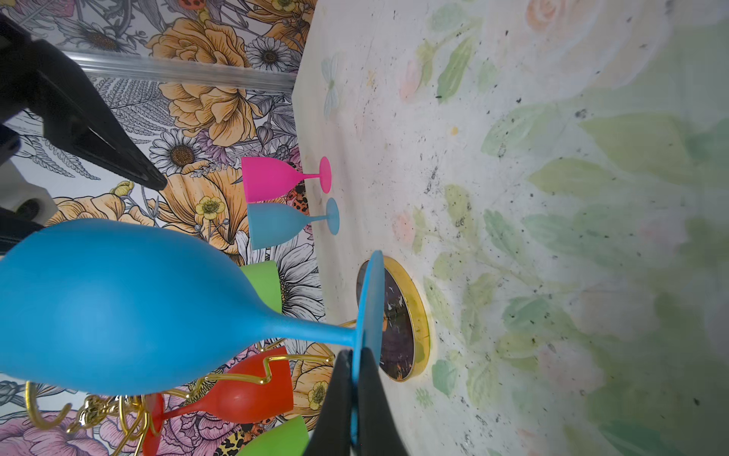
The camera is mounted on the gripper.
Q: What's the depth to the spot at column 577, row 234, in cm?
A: about 16.0 cm
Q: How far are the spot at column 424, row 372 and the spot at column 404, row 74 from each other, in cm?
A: about 33.3 cm
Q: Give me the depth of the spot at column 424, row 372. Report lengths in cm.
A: about 31.6 cm
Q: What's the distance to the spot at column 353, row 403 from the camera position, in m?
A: about 0.071 m
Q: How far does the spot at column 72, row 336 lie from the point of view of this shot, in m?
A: about 0.083 m
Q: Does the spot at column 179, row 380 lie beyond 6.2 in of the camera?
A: no
